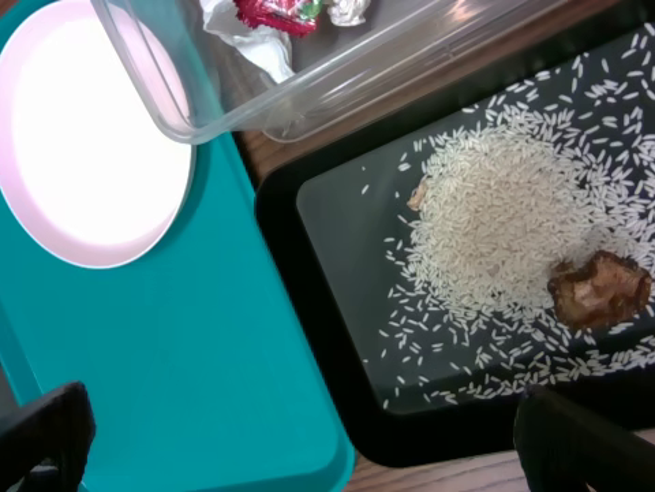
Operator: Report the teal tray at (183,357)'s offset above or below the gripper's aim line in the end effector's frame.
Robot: down by 15.3 centimetres
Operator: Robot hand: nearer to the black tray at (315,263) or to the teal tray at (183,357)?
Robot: the black tray
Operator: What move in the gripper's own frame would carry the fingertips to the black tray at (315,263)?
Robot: right by 0.8 centimetres; down by 6.1 centimetres; forward by 18.8 centimetres
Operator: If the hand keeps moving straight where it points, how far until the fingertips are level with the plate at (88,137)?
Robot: about 26.2 centimetres
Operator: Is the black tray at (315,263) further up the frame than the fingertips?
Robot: yes
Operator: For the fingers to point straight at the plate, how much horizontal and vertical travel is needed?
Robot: left by 16.3 centimetres; up by 0.6 centimetres
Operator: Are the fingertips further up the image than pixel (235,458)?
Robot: yes
